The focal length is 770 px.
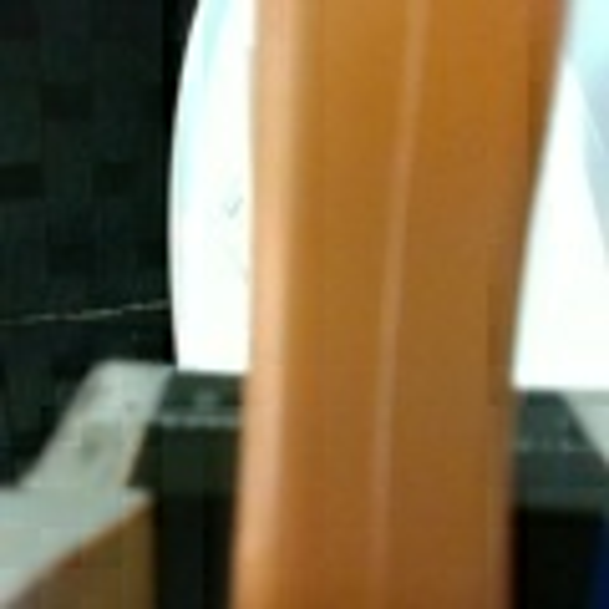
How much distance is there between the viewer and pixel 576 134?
0.434 ft

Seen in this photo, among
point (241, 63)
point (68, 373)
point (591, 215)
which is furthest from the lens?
point (68, 373)

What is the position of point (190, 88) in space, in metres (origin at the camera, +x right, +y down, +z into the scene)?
(-0.054, -0.094, 0.302)

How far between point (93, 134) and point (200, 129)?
1.139 feet

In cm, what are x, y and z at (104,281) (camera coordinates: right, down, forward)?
(-20.1, -4.2, 68.6)

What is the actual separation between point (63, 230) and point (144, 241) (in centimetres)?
6.7

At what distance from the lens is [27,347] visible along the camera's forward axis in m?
0.692

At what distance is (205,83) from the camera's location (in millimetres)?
298

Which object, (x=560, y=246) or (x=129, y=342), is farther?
(x=129, y=342)

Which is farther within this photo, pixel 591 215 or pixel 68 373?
pixel 68 373

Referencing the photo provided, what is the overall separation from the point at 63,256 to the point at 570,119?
59.4 centimetres

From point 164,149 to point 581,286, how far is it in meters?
0.555

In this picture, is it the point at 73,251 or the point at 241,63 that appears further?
the point at 73,251

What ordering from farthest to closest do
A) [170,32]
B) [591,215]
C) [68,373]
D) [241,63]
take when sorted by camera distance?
[68,373] > [170,32] > [241,63] > [591,215]

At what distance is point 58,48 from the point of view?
577 mm

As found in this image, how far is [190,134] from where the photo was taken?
31.3 centimetres

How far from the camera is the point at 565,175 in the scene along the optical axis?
137 millimetres

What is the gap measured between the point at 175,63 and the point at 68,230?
165mm

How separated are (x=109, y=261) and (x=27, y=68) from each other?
169 millimetres

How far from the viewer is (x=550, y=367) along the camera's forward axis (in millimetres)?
142

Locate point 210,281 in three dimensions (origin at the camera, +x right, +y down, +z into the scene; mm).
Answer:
(-46, -18, 296)

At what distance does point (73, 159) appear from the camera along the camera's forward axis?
62.2 centimetres

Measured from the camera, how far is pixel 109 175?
638 mm
